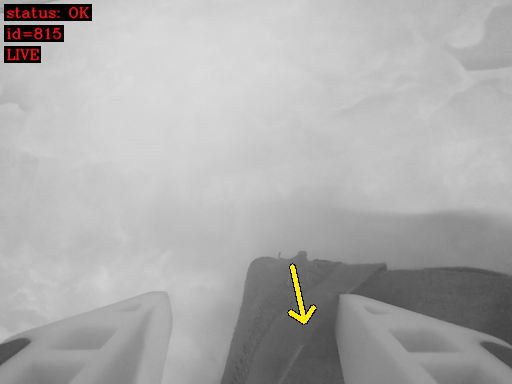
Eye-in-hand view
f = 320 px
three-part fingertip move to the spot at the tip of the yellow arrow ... right 1.5 cm; down 0.3 cm; back 0.2 cm
